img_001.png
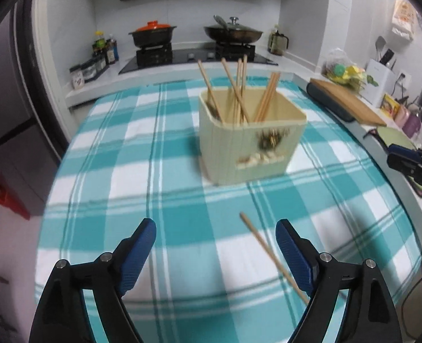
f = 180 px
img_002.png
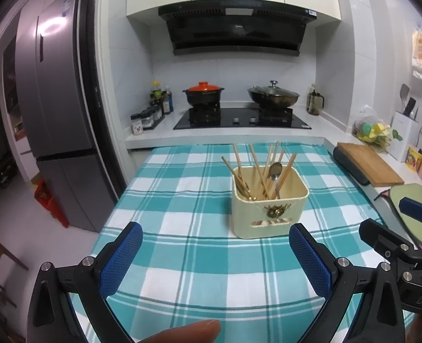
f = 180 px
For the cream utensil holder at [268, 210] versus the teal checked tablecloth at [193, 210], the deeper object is the teal checked tablecloth.
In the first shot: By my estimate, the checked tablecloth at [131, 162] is 13 in from the camera.
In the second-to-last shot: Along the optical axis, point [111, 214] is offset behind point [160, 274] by 2 in.
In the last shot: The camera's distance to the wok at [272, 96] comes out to 32 in.
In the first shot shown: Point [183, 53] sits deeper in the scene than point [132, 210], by 20 in.
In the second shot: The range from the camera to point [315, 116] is 41 in.
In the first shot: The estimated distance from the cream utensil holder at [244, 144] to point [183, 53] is 32 in.
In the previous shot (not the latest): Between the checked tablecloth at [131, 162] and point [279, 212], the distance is 12 in.
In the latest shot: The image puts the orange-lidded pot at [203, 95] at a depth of 35 in.
